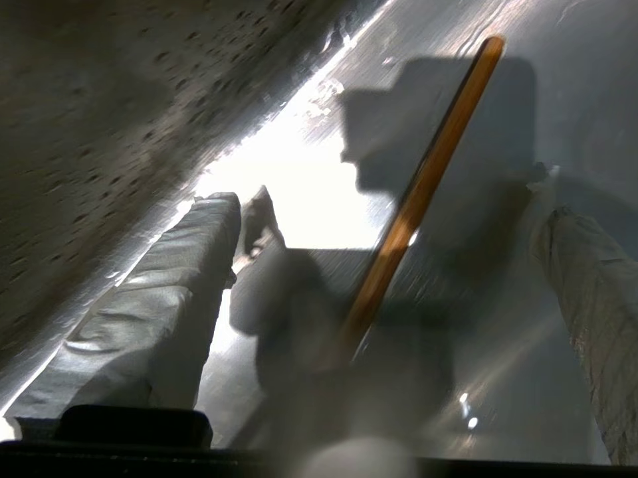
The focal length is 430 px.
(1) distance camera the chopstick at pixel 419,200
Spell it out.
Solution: six inches
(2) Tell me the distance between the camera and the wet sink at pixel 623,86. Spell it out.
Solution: five inches
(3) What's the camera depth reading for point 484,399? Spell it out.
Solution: six inches
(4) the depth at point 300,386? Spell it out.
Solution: six inches
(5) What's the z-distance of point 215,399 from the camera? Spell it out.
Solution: six inches
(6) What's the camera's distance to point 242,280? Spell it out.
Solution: six inches
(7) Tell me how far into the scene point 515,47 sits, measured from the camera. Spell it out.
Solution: six inches
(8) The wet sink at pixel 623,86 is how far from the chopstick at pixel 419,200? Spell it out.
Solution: three inches
